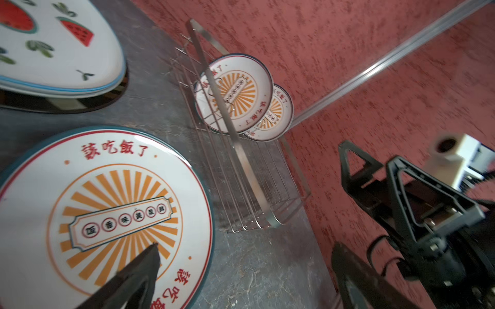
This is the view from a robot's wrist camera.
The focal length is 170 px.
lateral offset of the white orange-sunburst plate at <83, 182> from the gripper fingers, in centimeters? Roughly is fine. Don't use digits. Left: fifteen centimetres.
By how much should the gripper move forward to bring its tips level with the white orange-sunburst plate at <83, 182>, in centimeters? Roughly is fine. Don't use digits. Eight centimetres.
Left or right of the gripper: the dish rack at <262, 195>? Right.
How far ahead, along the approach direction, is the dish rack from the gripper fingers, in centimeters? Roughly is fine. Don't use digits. Thirteen centimetres.
